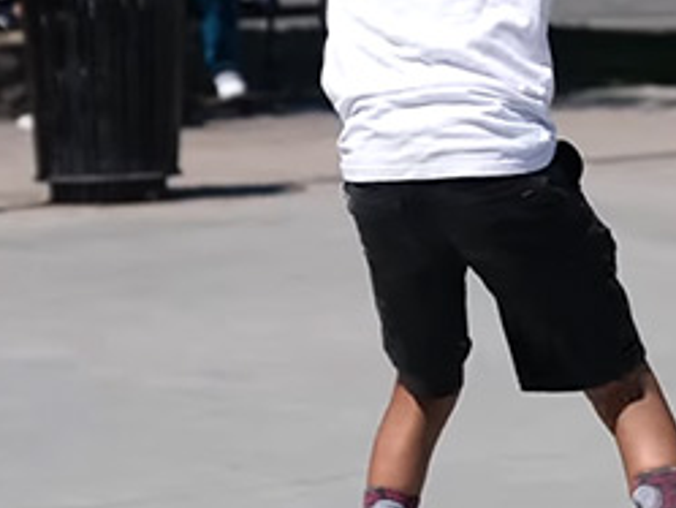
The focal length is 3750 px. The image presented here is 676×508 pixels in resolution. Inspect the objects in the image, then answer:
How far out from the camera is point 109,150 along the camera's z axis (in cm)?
1470

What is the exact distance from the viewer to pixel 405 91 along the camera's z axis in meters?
6.44

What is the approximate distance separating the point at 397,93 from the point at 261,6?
13495 millimetres

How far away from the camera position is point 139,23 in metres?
14.5

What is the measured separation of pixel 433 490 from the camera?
9.00 meters

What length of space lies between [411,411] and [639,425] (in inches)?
16.6

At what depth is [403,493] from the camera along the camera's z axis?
6.70m

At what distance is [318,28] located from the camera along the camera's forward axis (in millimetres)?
24953

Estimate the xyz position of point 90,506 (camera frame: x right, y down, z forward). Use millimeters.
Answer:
(-581, 594, 8854)

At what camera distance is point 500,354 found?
36.7ft

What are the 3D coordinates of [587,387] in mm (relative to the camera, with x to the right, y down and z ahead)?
(435, 232, 6521)

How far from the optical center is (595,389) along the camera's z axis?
656 cm

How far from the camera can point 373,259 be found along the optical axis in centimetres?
655

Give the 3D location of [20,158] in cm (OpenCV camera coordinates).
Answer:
(-143, -43, 1697)
